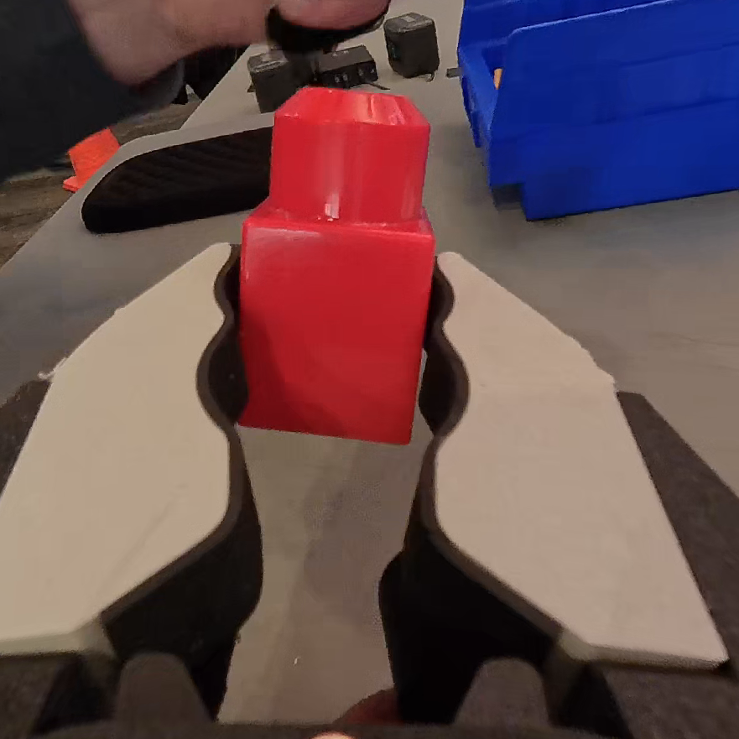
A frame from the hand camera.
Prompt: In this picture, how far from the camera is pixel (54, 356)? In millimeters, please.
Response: Roughly 349 millimeters from the viewpoint.

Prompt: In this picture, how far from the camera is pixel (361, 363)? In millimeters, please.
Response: Roughly 115 millimeters from the viewpoint.

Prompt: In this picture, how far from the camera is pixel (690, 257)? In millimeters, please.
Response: Roughly 316 millimeters from the viewpoint.

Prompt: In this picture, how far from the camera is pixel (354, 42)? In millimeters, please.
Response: Roughly 1002 millimeters from the viewpoint.

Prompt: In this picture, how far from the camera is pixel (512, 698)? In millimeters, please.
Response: Roughly 61 millimeters from the viewpoint.

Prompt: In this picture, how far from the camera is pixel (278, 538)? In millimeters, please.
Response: Roughly 230 millimeters from the viewpoint.

